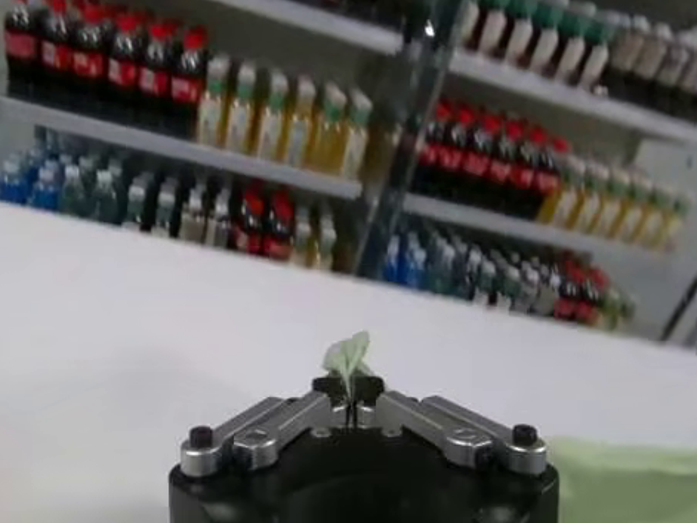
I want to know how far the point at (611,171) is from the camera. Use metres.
1.42 m

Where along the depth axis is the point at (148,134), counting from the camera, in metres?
1.10 m

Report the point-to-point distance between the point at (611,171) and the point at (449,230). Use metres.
0.48 m

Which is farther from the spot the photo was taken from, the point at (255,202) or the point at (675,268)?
The point at (675,268)

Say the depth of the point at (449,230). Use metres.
1.57 m

